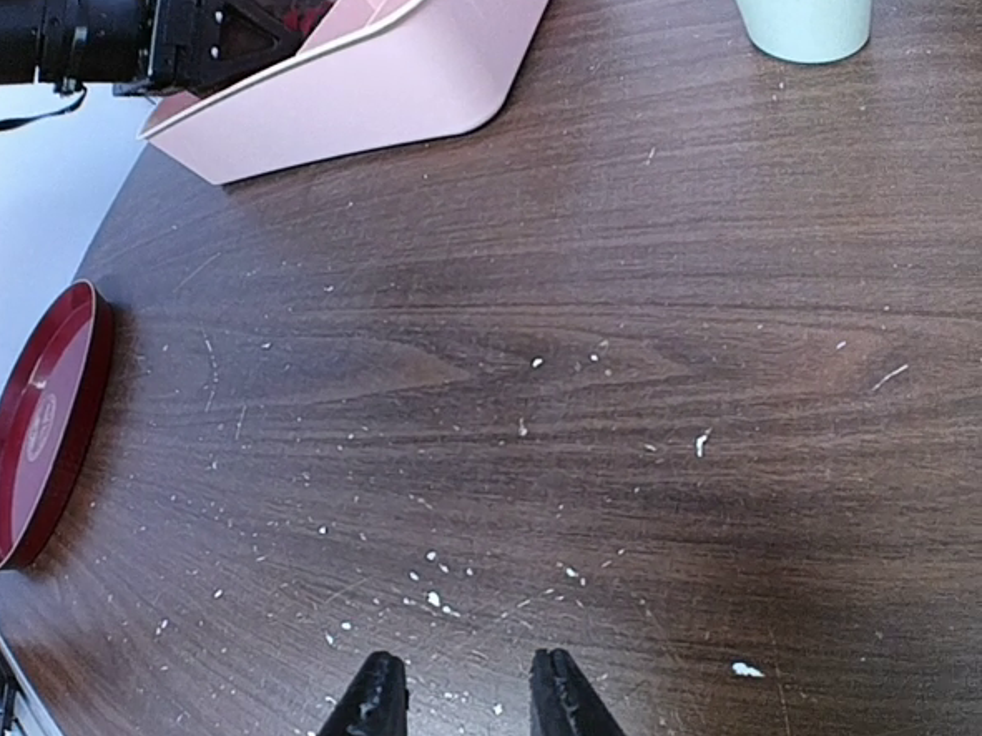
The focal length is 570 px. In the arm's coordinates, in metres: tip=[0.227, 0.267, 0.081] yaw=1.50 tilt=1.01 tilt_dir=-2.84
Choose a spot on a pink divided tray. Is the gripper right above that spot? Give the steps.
Pink divided tray: at (411, 60)
Spot straight below the gripper: (593, 662)
Error right in the picture ~ -0.031 m
Error up in the picture ~ 0.240 m
Picture right, in the arm's axes = (cos(yaw), sin(yaw)) = (cos(1.50), sin(1.50)) = (0.071, 0.997)
Picture up, in the arm's axes = (-sin(yaw), cos(yaw)) = (-0.997, 0.071)
Move = error right * picture right + error up * picture up = -0.031 * (0.071, 0.997) + 0.240 * (-0.997, 0.071) = (-0.241, -0.014) m
Goal = tip + move = (0.227, 0.267) + (-0.241, -0.014) = (-0.014, 0.253) m
Distance to move = sqrt((-0.241)**2 + (-0.014)**2) = 0.241 m
Lined up (within 0.02 m)? 0.241 >= 0.02, so no
